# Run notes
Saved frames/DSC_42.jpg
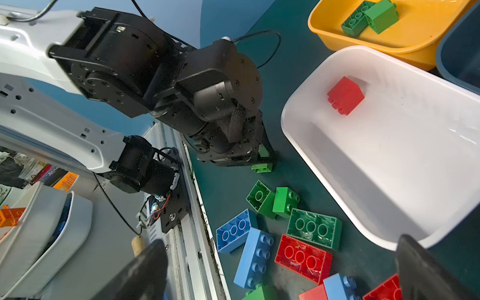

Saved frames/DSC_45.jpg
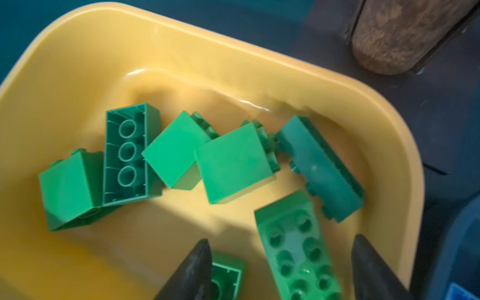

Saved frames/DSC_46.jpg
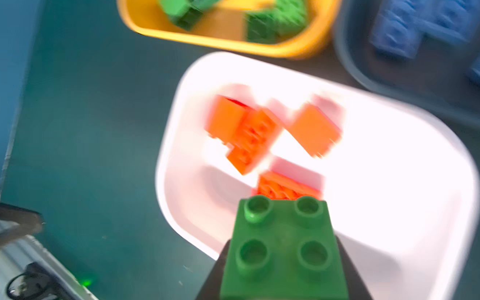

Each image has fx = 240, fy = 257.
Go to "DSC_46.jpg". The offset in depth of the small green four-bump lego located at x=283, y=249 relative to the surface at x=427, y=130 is -7.7 cm.
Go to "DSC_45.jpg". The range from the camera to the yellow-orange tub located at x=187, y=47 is 16.4 cm.
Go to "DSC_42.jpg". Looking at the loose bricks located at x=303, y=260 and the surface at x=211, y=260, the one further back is the surface at x=211, y=260.
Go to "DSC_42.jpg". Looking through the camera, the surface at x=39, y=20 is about 24.6 cm away.
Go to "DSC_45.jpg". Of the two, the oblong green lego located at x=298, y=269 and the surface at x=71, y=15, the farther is the surface at x=71, y=15.
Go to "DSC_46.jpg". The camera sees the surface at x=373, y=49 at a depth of 20.1 cm.
